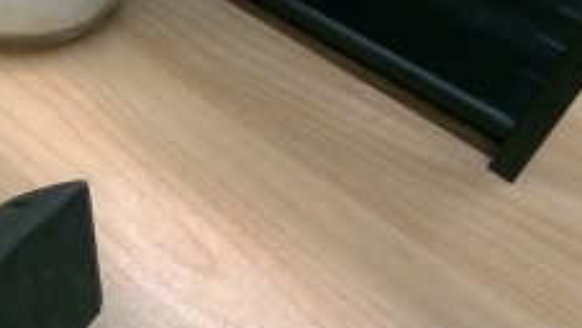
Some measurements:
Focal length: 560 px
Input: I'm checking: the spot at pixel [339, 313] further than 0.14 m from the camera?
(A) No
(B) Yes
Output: (B) Yes
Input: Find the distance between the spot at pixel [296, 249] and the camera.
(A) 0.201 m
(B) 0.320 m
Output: (A) 0.201 m
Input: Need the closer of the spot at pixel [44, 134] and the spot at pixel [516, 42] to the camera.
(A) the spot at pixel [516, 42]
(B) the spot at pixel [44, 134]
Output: (B) the spot at pixel [44, 134]
